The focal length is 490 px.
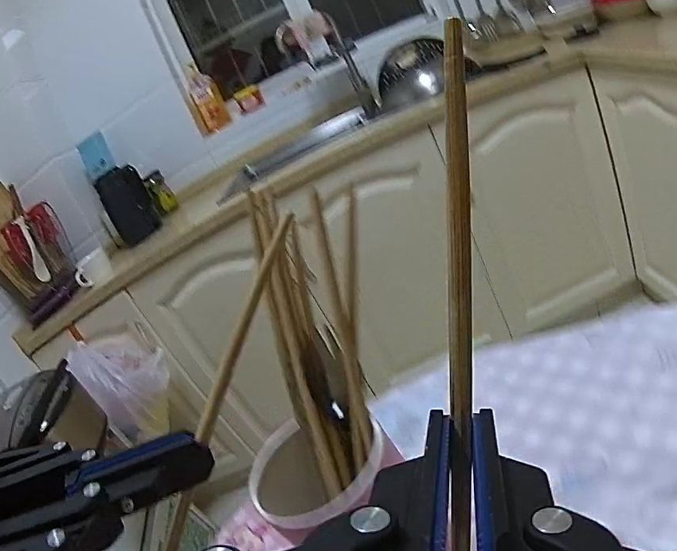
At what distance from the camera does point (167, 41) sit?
1.52m

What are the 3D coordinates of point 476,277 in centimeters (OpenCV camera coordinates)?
(36.3, 0.5, 126.2)

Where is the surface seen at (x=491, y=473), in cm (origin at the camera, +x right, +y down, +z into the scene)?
(2.9, 3.9, 8.9)

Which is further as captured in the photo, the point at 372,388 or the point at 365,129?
the point at 372,388

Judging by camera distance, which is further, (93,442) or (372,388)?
(372,388)

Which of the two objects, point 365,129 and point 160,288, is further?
point 160,288

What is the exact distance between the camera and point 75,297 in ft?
4.17

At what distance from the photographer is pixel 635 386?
29.2 cm

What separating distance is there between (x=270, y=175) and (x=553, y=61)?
2.494 feet

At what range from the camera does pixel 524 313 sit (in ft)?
4.33

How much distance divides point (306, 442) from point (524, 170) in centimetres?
105.5

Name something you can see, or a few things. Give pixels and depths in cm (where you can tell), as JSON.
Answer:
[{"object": "darker wooden chopstick", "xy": [454, 210]}, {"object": "pink cup", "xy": [307, 489], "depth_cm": 27.6}]

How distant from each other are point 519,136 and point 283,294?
1017 mm

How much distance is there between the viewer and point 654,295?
4.065 ft

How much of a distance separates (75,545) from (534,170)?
122.3cm

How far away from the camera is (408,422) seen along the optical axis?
0.39m

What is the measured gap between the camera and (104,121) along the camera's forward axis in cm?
154.5

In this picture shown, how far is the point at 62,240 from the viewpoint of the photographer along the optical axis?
1458mm
